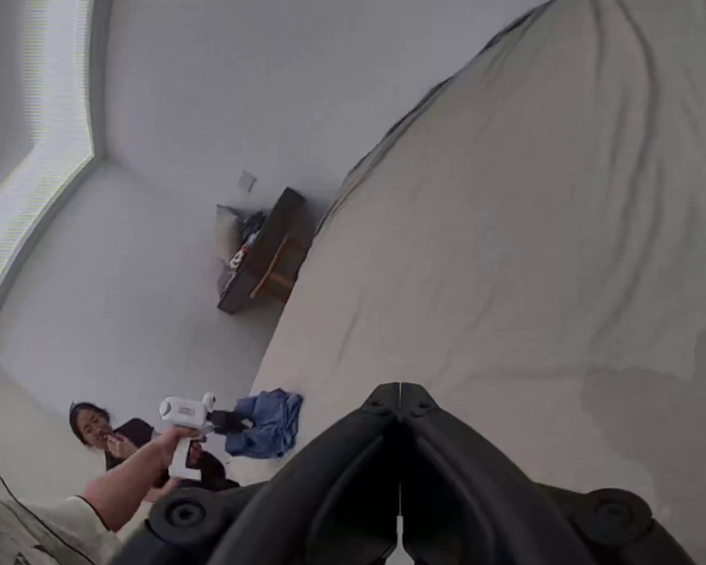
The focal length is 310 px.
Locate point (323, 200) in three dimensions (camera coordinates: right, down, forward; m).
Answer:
(-0.190, -0.505, 1.879)

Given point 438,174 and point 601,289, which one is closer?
point 601,289

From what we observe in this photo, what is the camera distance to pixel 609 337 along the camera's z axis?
205mm

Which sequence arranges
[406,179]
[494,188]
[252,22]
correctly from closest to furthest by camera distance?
[494,188] → [406,179] → [252,22]

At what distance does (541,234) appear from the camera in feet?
1.073

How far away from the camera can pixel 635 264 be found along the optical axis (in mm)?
204

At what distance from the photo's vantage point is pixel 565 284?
27.1 centimetres

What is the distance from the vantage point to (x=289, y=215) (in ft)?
5.898

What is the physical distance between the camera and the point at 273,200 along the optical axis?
200.6 cm

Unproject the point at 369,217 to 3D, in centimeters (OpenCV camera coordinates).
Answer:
(4.9, -19.6, 91.9)

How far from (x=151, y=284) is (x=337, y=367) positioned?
2.127 meters

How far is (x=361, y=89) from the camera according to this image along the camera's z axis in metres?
1.193

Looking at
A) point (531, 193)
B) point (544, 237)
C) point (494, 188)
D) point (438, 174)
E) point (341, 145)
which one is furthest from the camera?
point (341, 145)

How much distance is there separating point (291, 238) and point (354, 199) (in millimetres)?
676

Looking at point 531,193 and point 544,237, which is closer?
point 544,237

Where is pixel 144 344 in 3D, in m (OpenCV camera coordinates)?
(-1.555, 0.473, 1.974)

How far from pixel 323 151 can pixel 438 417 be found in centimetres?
165.6

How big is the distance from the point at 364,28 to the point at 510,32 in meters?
0.564

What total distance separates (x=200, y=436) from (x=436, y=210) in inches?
28.90

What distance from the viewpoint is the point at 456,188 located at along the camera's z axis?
1.831 feet

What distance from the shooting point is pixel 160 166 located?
6.440 ft

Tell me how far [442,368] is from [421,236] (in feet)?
0.961

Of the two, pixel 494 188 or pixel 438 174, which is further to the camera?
pixel 438 174
